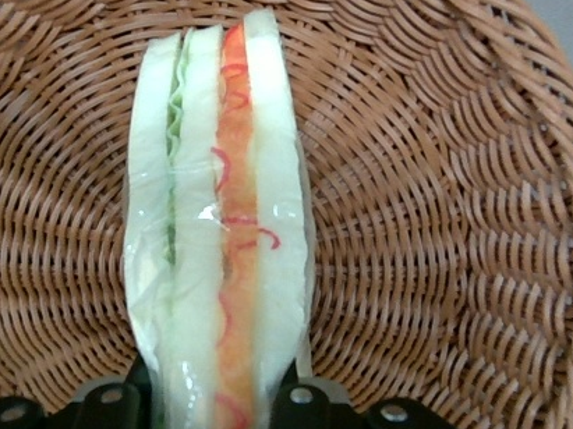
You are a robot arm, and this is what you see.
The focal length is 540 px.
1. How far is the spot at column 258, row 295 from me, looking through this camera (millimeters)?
Somewhere near 140 millimeters.
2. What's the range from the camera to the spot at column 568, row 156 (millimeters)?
The camera is 178 millimeters from the spot at column 568, row 156.
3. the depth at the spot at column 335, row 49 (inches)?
About 8.3 inches from the camera.
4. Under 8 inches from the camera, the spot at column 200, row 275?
yep
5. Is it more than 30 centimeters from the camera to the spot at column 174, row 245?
nope
